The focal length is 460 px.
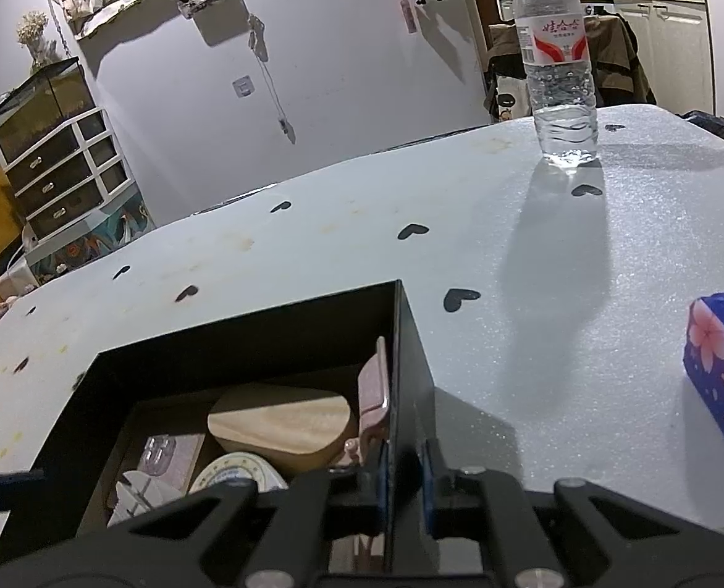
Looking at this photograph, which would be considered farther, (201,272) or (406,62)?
(406,62)

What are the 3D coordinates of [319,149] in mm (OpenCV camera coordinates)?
(-130, -427, 1317)

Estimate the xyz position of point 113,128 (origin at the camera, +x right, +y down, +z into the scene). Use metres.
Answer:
(-0.819, -0.553, 1.279)

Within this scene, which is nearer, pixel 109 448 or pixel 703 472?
pixel 703 472

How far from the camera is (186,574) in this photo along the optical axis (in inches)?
2.07

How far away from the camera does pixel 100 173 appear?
118.8cm

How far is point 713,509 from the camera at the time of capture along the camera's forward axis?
12.7 centimetres

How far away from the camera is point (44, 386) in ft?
1.33

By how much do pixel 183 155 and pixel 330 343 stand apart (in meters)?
1.33

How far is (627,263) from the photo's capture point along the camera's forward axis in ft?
0.88

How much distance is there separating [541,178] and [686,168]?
14.8cm

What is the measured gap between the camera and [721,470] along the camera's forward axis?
0.14 meters

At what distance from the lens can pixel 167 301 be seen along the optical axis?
449mm

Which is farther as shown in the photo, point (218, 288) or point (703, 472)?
point (218, 288)

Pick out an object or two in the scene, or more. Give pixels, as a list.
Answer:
- water bottle (559, 69)

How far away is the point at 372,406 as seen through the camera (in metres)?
0.18

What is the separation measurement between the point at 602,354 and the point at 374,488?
178 mm

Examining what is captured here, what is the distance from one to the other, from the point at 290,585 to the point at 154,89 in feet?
4.90
